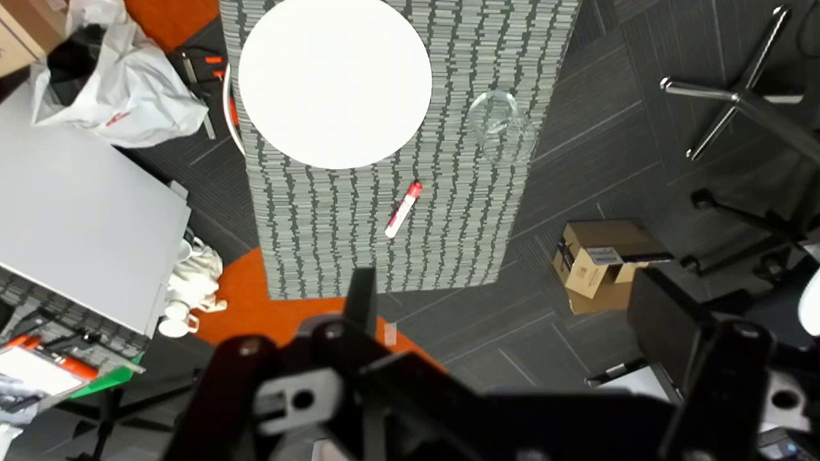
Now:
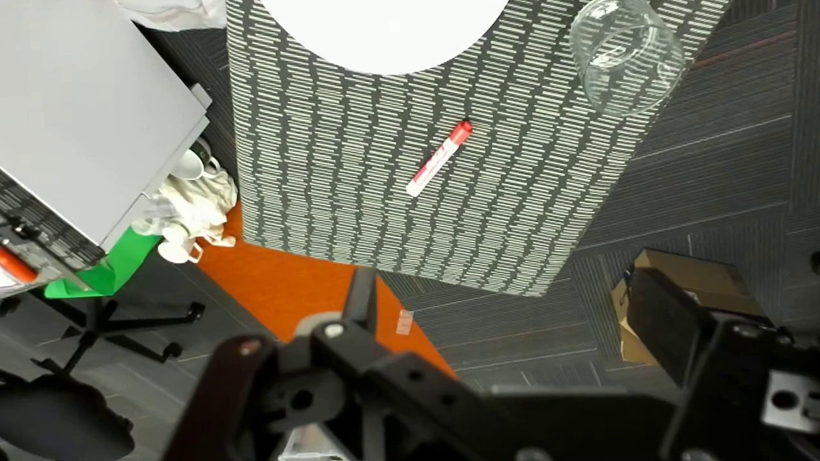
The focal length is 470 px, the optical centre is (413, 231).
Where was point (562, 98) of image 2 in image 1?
[474, 154]
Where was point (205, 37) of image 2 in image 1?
[175, 143]
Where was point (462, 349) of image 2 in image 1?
[445, 344]
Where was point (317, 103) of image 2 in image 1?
[314, 193]
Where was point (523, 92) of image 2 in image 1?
[449, 156]
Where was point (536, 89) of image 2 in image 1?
[456, 153]
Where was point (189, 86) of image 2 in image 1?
[168, 184]
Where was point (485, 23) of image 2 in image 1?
[416, 124]
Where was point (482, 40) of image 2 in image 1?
[416, 133]
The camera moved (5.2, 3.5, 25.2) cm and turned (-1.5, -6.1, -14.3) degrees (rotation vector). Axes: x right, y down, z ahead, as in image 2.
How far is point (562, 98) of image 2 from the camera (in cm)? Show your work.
Match in image 1: (474, 154)
Lens distortion: small
With the camera's turn undone = (474, 154) rotated by (1.5, 6.1, 14.3) degrees = (545, 164)
Disparity in y = 164 - 98 = 66 px
Pixels from centre = 164 - 231 = -67 px
Depth = (focal length · move down - pixels from centre · move ahead) / disparity = (470 · 3.5 - (-67) · 25.2) / 66 = (1645 - (-1688.4)) / 66 = 3333.4 / 66 = 50.5 cm
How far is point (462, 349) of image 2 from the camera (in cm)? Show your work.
Match in image 1: (445, 344)
Lens distortion: small
With the camera's turn undone = (445, 344) rotated by (1.5, 6.1, 14.3) degrees = (467, 343)
Disparity in y = 343 - 349 = -6 px, too small to triangulate
Depth by eye ≈ 186.8 cm
